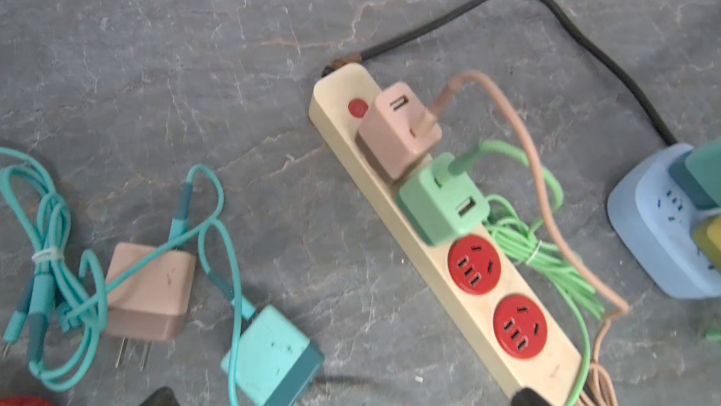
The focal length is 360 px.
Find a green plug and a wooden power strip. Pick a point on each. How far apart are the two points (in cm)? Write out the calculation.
Green plug: pixel (441, 200), depth ≈ 19.3 cm
Wooden power strip: pixel (549, 372), depth ≈ 22.5 cm
Gap across the image ≈ 12.6 cm
Depth gap = 22.5 - 19.3 = 3.2 cm
Total distance = √(gap across the image² + depth gap²) = √(12.6² + 3.2²) = 13.0 cm
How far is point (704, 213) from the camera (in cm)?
28.1
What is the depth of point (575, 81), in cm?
33.8
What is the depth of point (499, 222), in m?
0.25
